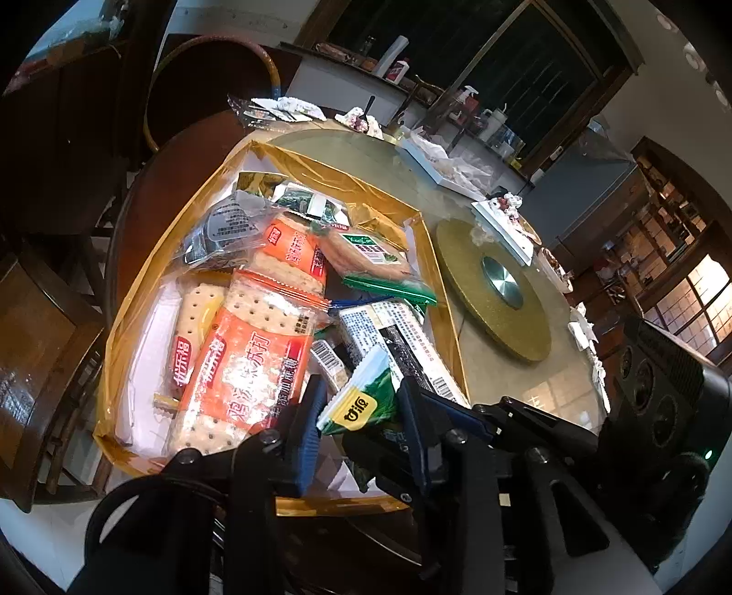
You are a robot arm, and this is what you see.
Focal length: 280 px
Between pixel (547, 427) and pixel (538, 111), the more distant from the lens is pixel (538, 111).
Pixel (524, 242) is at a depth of 28 in.
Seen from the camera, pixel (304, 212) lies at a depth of 9 in.
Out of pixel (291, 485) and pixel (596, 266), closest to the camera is pixel (291, 485).
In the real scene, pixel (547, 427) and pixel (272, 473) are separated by 6 in, point to point.
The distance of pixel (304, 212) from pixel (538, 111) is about 82 in.
